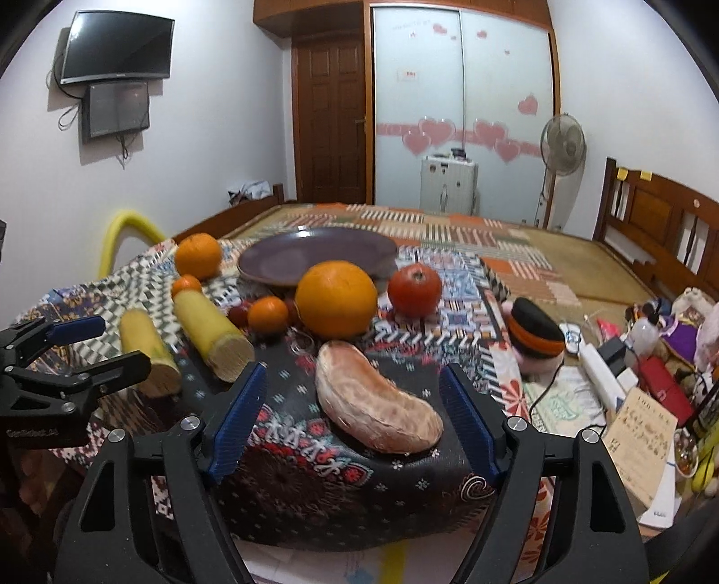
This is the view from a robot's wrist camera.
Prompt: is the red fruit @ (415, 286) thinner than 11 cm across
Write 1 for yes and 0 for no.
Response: 1

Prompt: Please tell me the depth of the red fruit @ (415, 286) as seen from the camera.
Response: 22.3 cm

